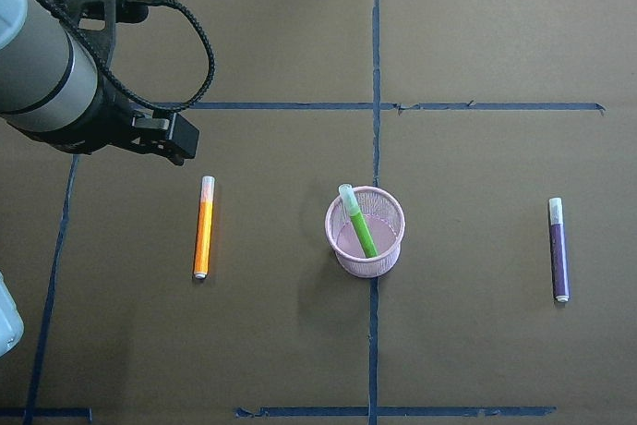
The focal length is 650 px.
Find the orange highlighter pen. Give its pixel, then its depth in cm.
(201, 263), 80.9 cm
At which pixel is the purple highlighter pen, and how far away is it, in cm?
(556, 210), 84.0 cm
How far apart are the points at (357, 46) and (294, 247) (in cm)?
30.6
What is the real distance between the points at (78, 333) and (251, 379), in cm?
22.3
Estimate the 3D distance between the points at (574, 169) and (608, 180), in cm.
4.7
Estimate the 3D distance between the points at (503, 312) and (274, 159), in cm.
35.9
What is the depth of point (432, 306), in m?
0.80
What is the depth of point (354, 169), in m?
0.86
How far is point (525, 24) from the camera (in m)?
0.95
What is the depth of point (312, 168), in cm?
86.4
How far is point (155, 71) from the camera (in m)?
0.91
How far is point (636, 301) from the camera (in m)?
0.81
